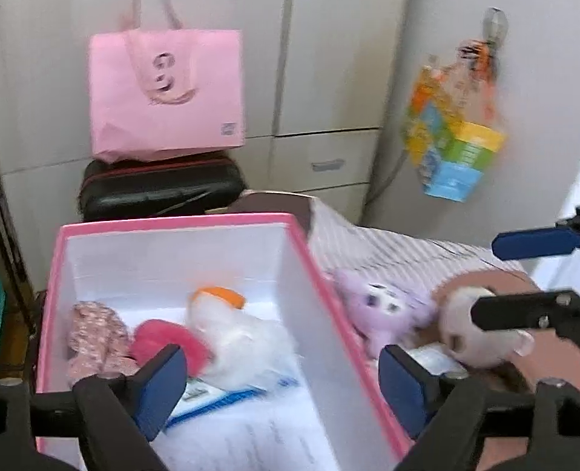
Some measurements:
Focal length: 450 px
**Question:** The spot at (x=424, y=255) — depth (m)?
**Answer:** 0.592 m

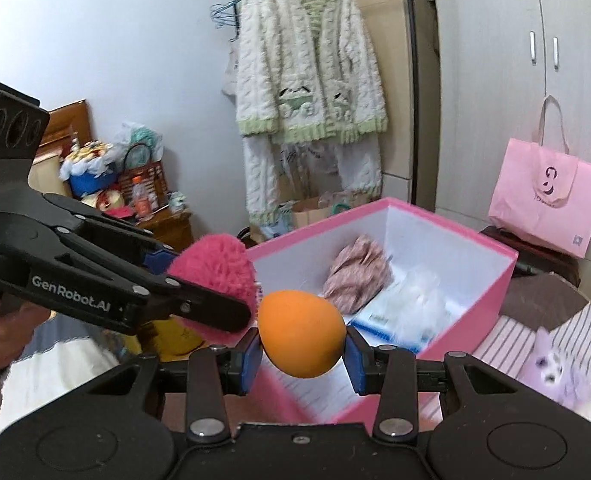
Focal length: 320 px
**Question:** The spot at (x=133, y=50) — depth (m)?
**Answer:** 1.089 m

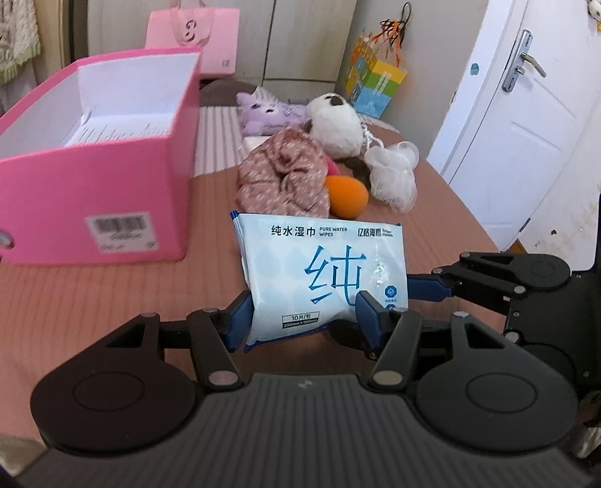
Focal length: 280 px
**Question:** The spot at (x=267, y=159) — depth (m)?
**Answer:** 0.233 m

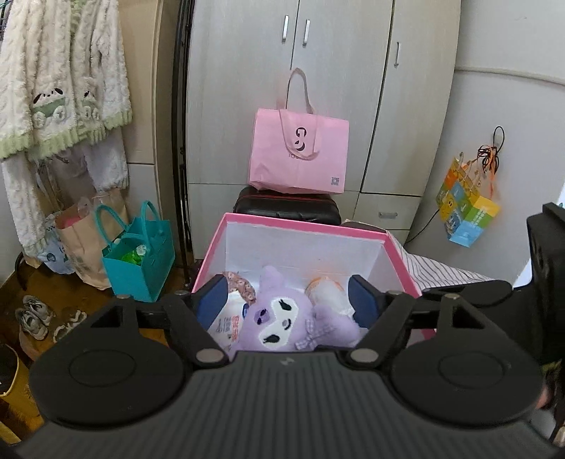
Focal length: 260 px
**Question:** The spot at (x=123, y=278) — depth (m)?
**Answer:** 0.753 m

